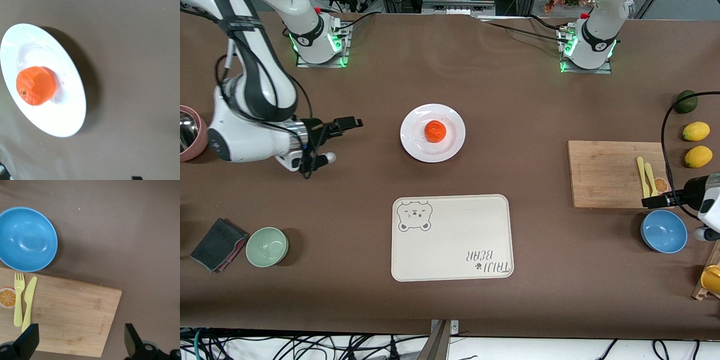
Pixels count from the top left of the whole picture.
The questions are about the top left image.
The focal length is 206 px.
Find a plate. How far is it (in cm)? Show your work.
Position in the image: (66, 119)
Edge pixels: (13, 26), (73, 134)
Size in pixels = √((73 - 13)² + (134 - 26)²) = 124 px
Physical size ≈ 21.3 cm
Depth = focal length × physical size / size in pixels = 206 × 21.3 / 124 = 35.4 cm
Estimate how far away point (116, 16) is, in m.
0.262
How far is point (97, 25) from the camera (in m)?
0.285
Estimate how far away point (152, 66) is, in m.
0.264
